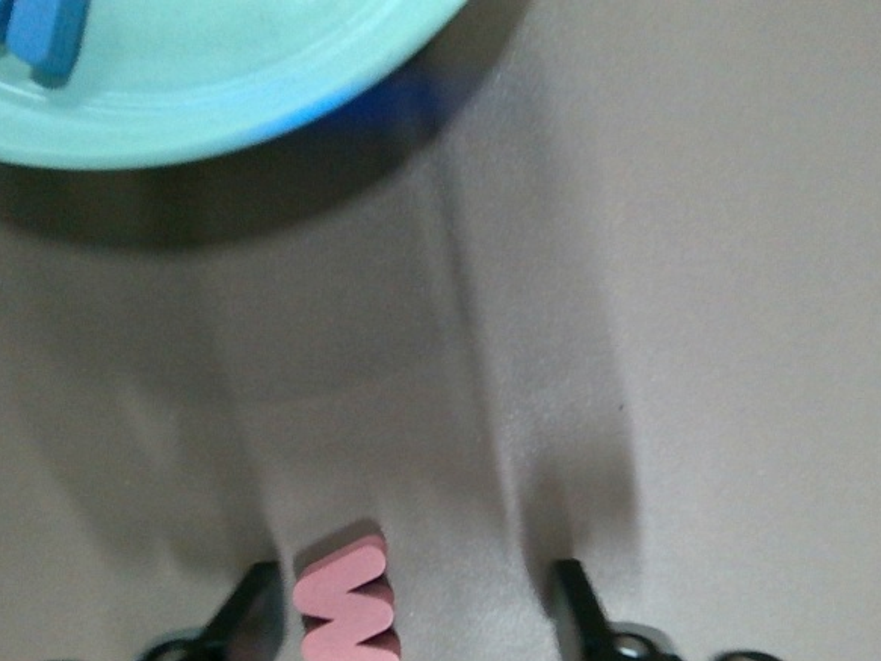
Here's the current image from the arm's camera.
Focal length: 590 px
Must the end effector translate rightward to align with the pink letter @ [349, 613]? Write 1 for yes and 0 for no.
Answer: 0
